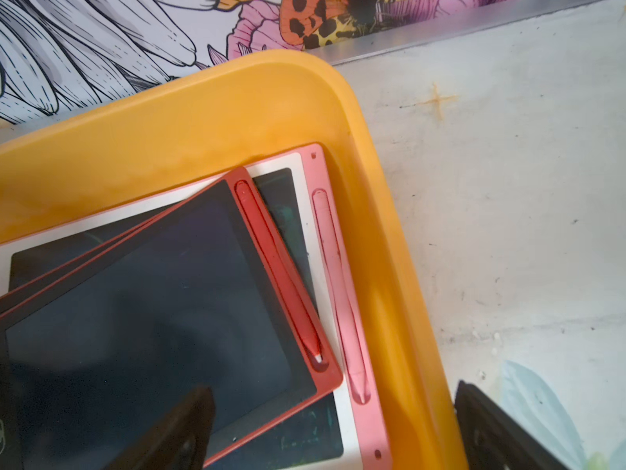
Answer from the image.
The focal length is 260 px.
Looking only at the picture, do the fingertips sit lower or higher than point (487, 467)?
higher

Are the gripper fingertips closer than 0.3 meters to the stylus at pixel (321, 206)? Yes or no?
yes

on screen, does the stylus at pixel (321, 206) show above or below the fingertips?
above

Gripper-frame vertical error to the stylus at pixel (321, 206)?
0.030 meters up

